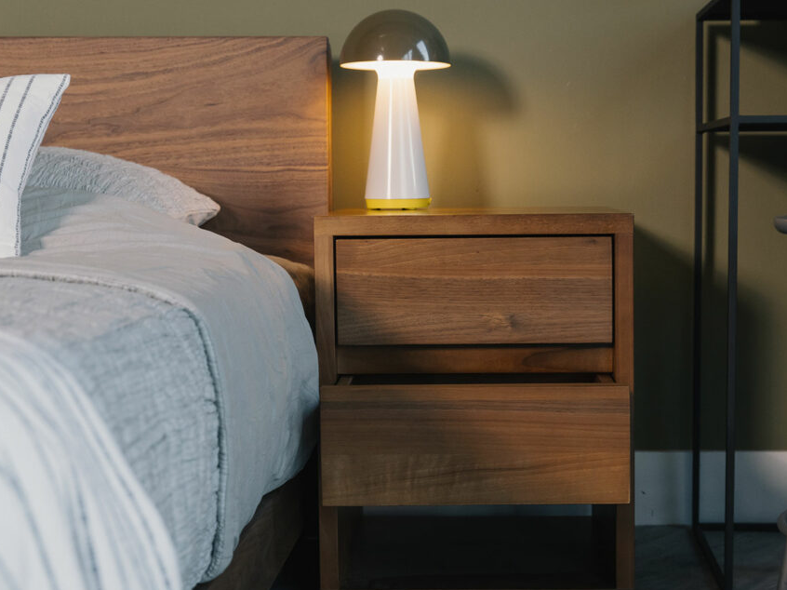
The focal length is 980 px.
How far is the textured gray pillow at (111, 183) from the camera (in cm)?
154.1
